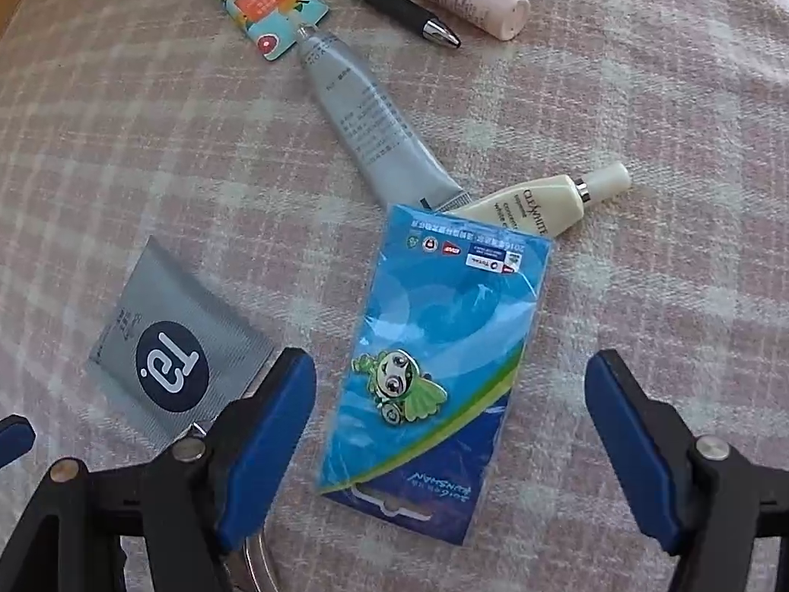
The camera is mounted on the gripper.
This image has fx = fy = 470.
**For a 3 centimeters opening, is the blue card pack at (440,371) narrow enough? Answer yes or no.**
no

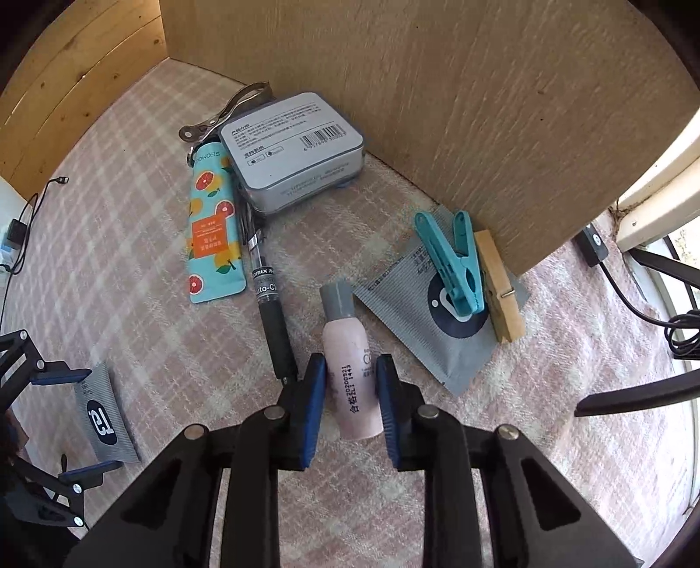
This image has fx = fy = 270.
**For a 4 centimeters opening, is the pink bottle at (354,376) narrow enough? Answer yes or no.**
yes

